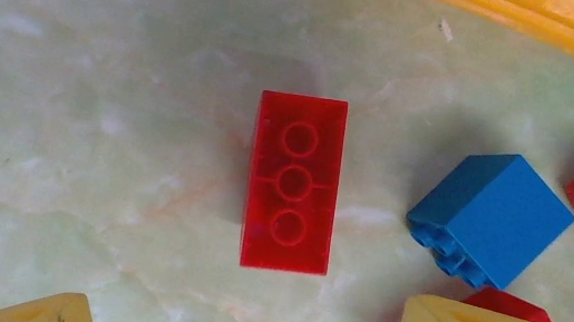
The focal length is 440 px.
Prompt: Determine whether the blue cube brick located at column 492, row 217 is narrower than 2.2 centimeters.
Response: no

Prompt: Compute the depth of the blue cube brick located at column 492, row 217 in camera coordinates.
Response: 15.3 centimeters

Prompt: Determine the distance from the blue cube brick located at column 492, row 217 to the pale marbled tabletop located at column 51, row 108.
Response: 17.1 centimeters

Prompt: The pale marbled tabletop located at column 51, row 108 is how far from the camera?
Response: 17.6 centimeters

